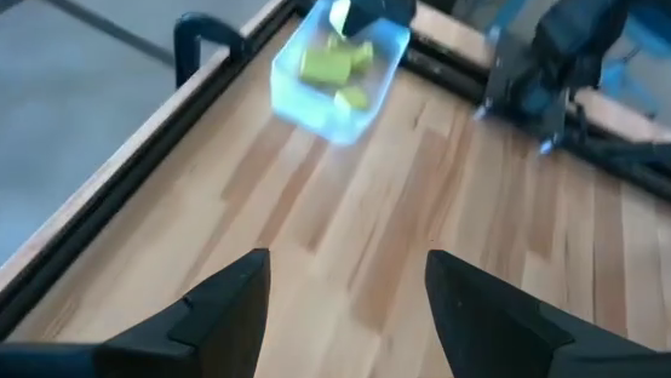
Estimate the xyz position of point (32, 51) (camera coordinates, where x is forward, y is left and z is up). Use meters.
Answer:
(1.451, 1.158, 0.525)

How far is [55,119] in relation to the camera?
132.4cm

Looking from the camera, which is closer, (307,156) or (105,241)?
(105,241)

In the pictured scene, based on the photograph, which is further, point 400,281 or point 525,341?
point 400,281

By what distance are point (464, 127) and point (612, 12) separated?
202 millimetres

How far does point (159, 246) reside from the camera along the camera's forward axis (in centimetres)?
35.3

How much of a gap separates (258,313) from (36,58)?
1826 millimetres

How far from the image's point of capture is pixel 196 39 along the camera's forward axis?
0.49 metres

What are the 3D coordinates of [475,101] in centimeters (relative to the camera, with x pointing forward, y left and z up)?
(58.6, -20.4, 12.8)

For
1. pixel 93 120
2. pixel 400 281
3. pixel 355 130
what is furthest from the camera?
pixel 93 120

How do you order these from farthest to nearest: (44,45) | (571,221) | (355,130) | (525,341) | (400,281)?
(44,45)
(571,221)
(355,130)
(400,281)
(525,341)

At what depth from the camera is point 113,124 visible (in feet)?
4.51

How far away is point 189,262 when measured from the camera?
0.35m

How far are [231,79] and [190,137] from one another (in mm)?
101

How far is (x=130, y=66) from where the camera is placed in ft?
5.03

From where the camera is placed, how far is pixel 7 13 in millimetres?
1514

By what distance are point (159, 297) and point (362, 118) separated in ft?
0.89

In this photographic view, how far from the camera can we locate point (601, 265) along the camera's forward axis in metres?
0.49

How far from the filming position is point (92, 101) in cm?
140.2

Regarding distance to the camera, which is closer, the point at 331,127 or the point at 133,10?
the point at 331,127

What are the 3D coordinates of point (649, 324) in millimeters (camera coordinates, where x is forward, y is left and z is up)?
(463, -366, -158)

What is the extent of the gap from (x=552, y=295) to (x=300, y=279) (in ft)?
0.95

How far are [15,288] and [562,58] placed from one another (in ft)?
2.04
